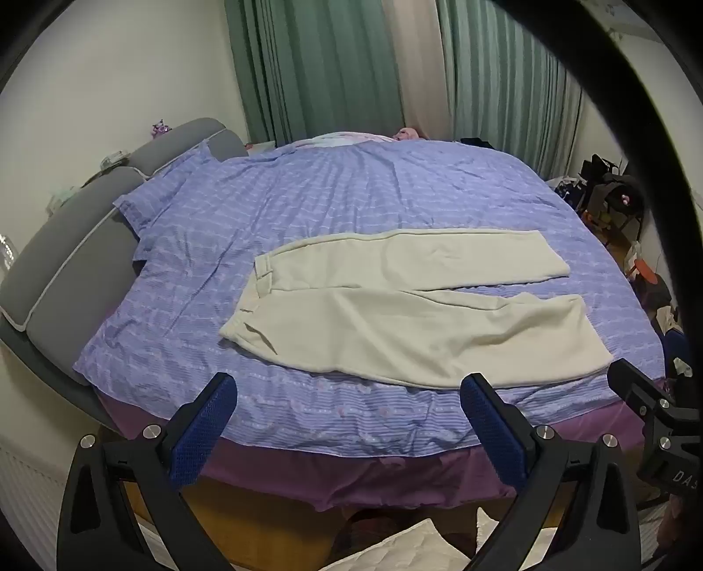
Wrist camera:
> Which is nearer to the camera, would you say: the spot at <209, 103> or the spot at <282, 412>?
the spot at <282, 412>
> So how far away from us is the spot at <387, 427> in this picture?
The spot at <387, 427> sits about 426 mm away.
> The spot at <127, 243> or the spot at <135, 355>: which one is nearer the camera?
The spot at <135, 355>.
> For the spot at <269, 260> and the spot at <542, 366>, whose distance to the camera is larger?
Farther: the spot at <269, 260>
